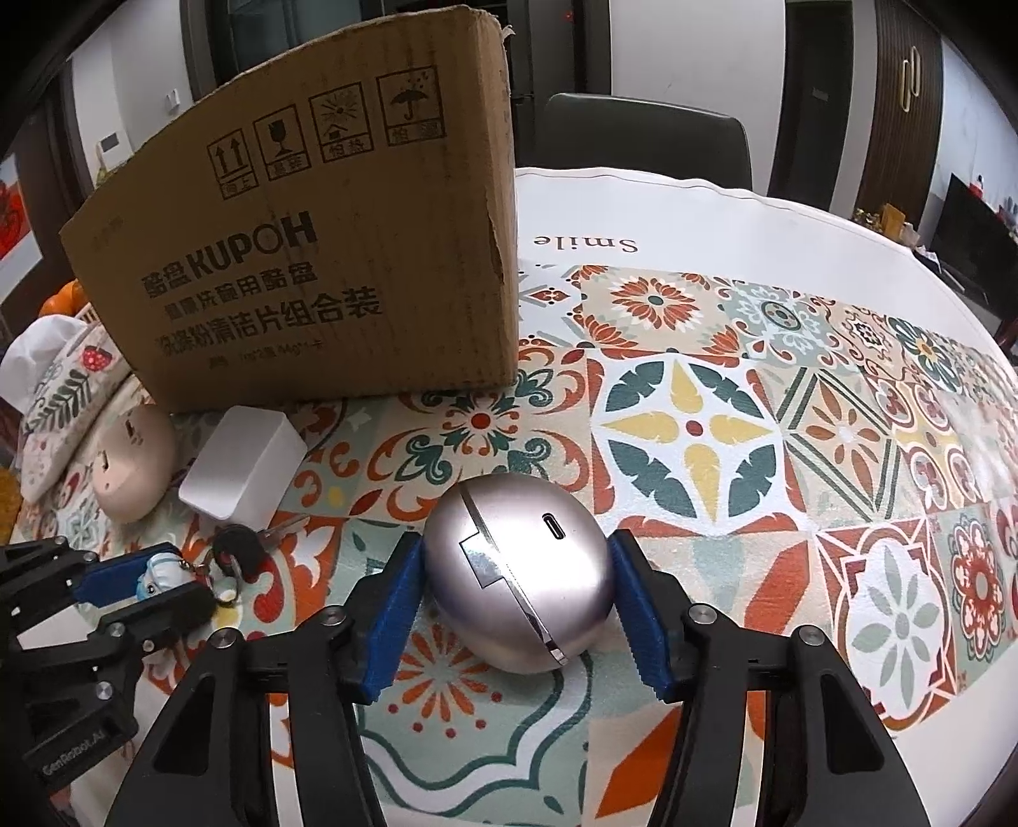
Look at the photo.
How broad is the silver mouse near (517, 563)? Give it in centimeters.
~4.7 centimeters
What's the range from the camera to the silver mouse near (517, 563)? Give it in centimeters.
~9.3 centimeters
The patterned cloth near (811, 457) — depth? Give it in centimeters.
~13.8 centimeters
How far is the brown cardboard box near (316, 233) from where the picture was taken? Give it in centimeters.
~10.3 centimeters
